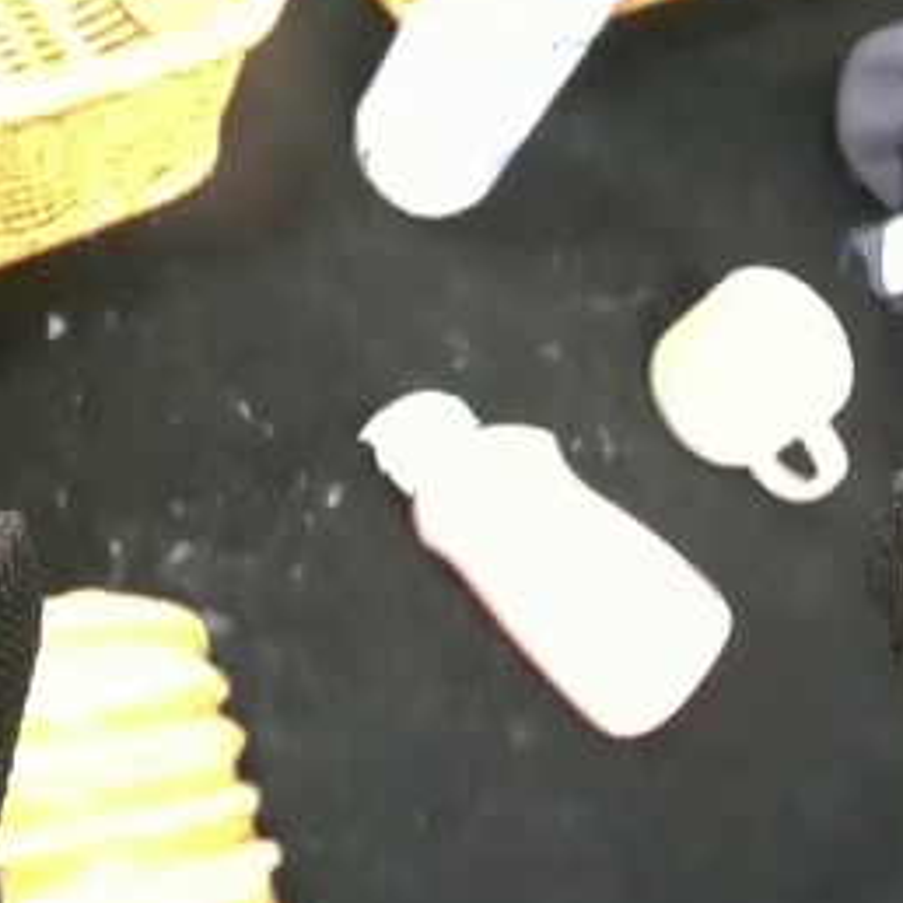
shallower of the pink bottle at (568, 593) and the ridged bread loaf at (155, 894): The ridged bread loaf.
